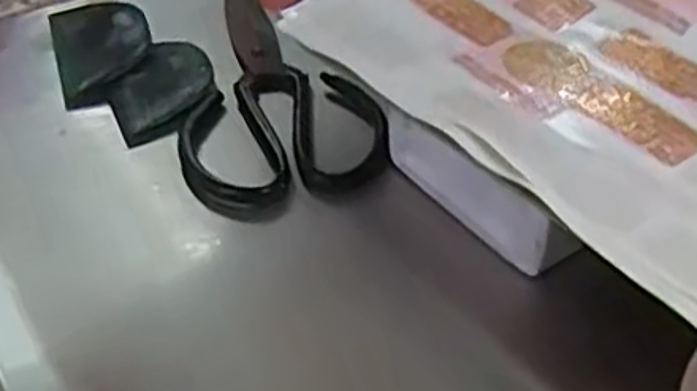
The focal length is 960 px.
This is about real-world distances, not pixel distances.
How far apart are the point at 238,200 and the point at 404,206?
0.266ft

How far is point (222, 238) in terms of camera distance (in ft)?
1.51

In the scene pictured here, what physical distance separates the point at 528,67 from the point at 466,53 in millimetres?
31

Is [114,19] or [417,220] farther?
[114,19]

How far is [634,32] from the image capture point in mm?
478

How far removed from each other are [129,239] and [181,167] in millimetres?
46

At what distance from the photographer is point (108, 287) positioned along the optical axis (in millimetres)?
462

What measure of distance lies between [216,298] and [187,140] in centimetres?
8.3

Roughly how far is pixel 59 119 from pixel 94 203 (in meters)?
0.06

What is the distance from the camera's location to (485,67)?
460mm

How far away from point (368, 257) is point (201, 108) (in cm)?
12.4

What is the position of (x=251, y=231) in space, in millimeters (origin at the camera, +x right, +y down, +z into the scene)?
(-47, 18, 461)

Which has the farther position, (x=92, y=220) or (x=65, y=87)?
(x=65, y=87)

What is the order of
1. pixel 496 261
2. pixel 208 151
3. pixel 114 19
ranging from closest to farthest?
1. pixel 496 261
2. pixel 208 151
3. pixel 114 19

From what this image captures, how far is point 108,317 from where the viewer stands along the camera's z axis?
0.46m

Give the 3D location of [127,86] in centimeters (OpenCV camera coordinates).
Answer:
(-12.1, -6.0, 52.4)

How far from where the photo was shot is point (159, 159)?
19.20 inches

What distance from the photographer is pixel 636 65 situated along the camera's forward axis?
46.2 centimetres

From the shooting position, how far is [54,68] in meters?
0.54

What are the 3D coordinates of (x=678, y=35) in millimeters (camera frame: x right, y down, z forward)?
(164, -80, 474)

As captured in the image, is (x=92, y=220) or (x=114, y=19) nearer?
(x=92, y=220)

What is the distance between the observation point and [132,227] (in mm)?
467

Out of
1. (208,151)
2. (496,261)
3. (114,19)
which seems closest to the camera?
(496,261)
